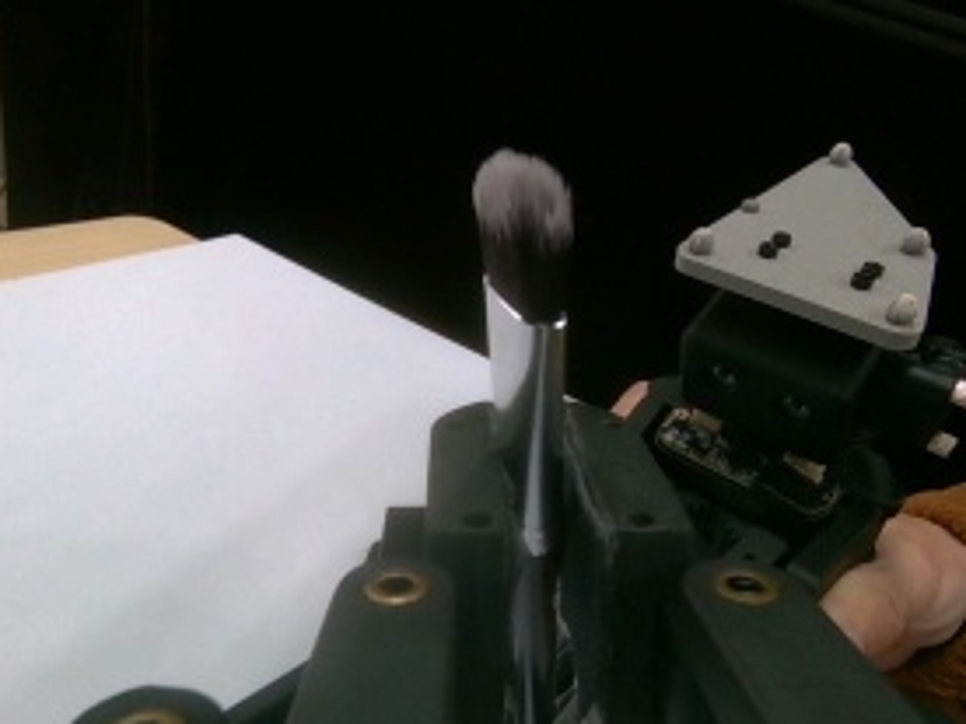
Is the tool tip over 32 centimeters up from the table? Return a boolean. False.
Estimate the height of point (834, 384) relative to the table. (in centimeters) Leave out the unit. 18.0
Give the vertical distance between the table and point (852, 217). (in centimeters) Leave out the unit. 21.0
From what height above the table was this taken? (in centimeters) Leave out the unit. 23.1
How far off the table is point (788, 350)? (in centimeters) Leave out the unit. 18.2
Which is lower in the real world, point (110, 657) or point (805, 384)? point (110, 657)
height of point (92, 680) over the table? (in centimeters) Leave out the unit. 0.0
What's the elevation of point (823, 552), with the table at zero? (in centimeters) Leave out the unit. 14.2
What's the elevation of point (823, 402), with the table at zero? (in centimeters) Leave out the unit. 17.5
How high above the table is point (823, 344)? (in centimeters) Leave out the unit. 18.5
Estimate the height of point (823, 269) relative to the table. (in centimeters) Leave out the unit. 20.0
